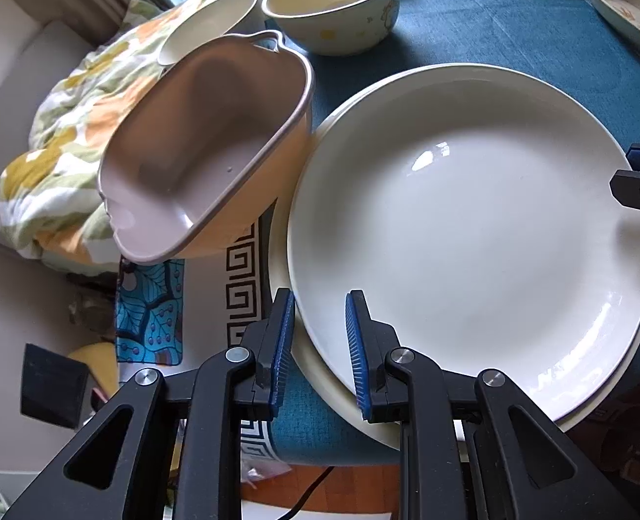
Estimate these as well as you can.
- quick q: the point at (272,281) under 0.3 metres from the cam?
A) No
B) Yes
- B
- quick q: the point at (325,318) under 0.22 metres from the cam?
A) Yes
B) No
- A
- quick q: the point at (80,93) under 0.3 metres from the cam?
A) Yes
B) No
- B
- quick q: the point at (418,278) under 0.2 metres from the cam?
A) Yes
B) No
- A
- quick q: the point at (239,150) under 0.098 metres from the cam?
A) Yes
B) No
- B
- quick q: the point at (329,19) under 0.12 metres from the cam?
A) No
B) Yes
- A
